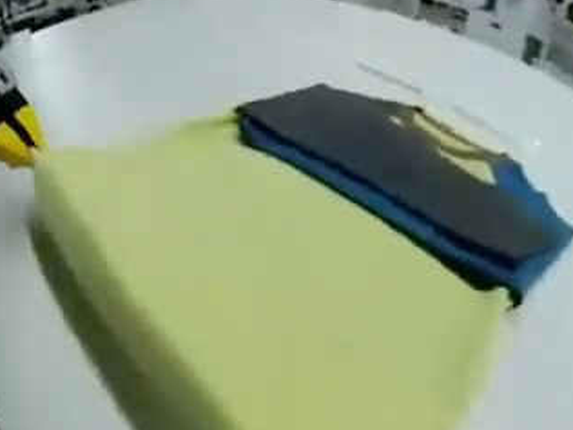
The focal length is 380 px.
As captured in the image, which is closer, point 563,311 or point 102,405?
point 102,405

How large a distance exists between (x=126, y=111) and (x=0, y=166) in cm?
16.7

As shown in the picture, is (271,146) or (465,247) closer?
(465,247)

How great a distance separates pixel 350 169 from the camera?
31.8 centimetres

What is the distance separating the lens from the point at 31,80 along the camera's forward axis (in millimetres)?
636

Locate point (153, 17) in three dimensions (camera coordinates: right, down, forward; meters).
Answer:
(-0.384, -0.635, 1.030)

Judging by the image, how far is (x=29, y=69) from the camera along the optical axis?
722 millimetres

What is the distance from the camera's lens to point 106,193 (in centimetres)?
24.1

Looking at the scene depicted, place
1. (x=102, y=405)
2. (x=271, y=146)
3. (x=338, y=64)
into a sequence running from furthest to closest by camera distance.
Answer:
(x=338, y=64)
(x=271, y=146)
(x=102, y=405)

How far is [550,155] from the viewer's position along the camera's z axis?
0.411m

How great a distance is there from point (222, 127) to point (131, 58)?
1.309 ft

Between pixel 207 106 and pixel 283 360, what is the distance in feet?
1.113

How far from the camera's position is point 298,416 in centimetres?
14.7

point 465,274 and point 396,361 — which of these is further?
point 465,274

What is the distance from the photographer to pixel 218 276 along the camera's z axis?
0.684 ft

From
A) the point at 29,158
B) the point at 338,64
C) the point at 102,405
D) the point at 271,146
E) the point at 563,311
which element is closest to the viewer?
the point at 102,405

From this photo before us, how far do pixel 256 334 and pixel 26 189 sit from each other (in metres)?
0.292

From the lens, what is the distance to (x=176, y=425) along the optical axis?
0.520ft

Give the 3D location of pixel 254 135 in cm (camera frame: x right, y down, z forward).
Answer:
(-2.9, -7.6, 35.9)

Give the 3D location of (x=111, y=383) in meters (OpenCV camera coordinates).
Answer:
(-0.093, 0.086, 0.174)

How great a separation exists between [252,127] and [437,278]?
8.77 inches

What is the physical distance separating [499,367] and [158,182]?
0.263 m

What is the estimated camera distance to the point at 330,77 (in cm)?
52.2
